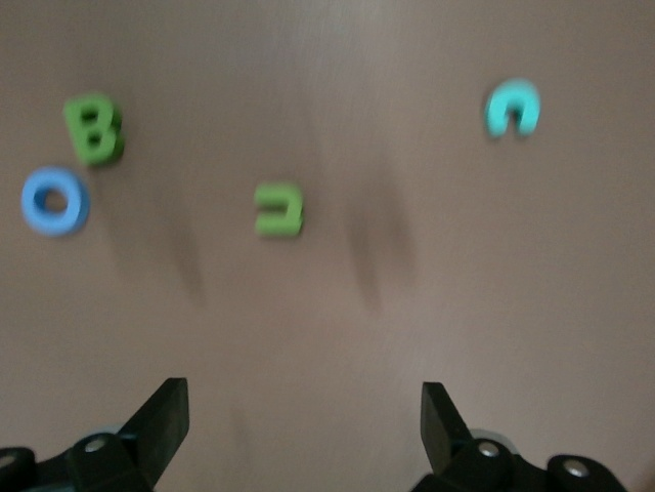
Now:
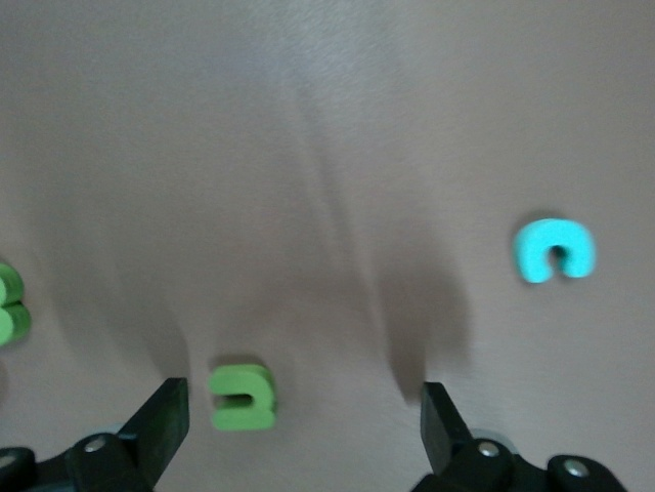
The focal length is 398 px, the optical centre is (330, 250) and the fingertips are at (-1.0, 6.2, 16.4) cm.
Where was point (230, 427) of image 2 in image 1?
[268, 231]
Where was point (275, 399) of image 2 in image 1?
[302, 209]
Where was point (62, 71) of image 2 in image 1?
out of view
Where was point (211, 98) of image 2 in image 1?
out of view
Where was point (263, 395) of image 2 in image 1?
[294, 206]
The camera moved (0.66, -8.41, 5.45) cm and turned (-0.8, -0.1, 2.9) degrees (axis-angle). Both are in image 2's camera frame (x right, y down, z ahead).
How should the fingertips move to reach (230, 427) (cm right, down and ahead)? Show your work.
In image 1: (268, 231)
Lens distortion: small
With the camera's turn undone = (268, 231) rotated by (0.8, 0.1, -2.9) degrees = (268, 229)
Parallax in y = 229 − 427 = -198 px
Pixels from centre = 229 − 250 = -21 px
Depth = (focal length × move down − pixels from centre × move ahead) / parallax = (398 × (-8.41) − (-21) × 5.45) / (-198) = (-3347.18 − (-114.45)) / (-198) = -3232.73 / (-198) = 16.3 cm
Right of the camera = (x − centre x) × depth / focal length = (230 − 330) × 16.3 / 398 = -4.1 cm
Down from the camera = (y − centre y) × depth / focal length = (427 − 250) × 16.3 / 398 = 7.2 cm
Offset = (right, down, depth) − fingertips = (-4.1, 7.2, 16.3) − (-1.0, 6.2, 16.4) = (-3.1, 1.0, -0.1) cm
Would the fingertips close on that exact spot? maybe
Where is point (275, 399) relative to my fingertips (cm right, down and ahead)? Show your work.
In image 1: (302, 209)
Lens distortion: small
With the camera's turn undone = (302, 209) rotated by (0.8, 0.1, -2.9) degrees = (300, 205)
Parallax in y = 205 − 399 = -194 px
Pixels from centre = 205 − 250 = -45 px
Depth = (focal length × move down − pixels from centre × move ahead) / parallax = (398 × (-8.41) − (-45) × 5.45) / (-194) = (-3347.18 − (-245.25)) / (-194) = -3101.93 / (-194) = 16.0 cm
Right of the camera = (x − centre x) × depth / focal length = (275 − 330) × 16.0 / 398 = -2.2 cm
Down from the camera = (y − centre y) × depth / focal length = (399 − 250) × 16.0 / 398 = 6.0 cm
Offset = (right, down, depth) − fingertips = (-2.2, 6.0, 16.0) − (-1.0, 6.2, 16.4) = (-1.2, -0.2, -0.4) cm
Would the fingertips close on that exact spot? yes
